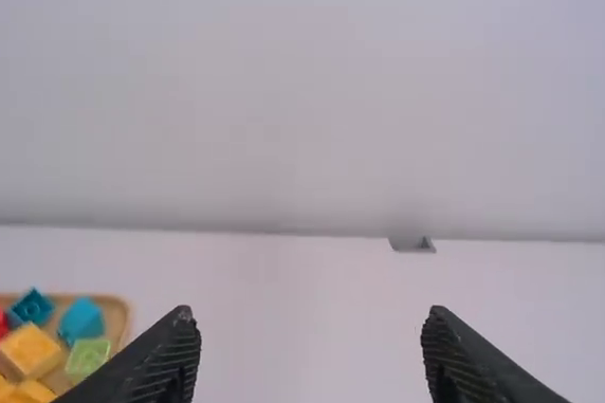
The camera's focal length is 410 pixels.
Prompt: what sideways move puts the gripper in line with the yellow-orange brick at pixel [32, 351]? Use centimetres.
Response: left: 25 centimetres

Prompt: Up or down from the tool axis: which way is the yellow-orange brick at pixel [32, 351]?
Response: down

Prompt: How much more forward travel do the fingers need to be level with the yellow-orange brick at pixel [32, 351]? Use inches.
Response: 8 inches

